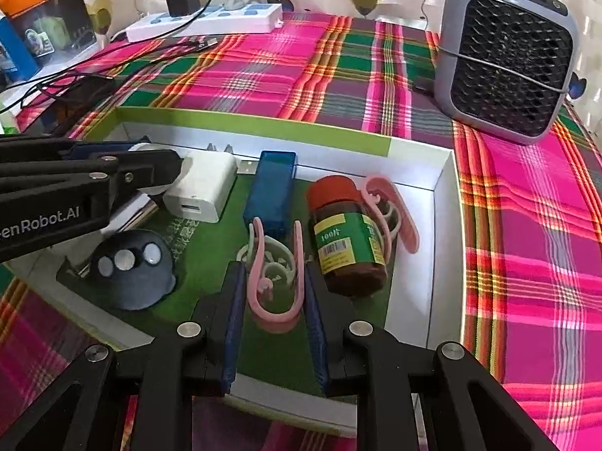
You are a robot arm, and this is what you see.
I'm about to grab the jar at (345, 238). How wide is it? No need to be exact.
approximately 3 cm

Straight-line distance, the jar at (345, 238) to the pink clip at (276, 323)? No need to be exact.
approximately 5 cm

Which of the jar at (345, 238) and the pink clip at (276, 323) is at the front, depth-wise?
the pink clip

